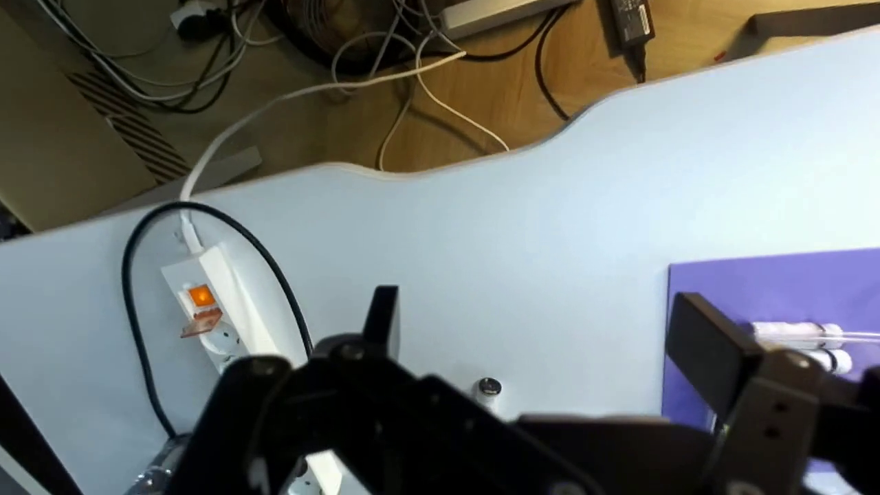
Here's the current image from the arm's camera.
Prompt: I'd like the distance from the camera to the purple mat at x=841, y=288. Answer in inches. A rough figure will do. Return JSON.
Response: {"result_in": 18}

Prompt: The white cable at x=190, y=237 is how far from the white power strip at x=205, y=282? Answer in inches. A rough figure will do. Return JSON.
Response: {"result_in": 2}

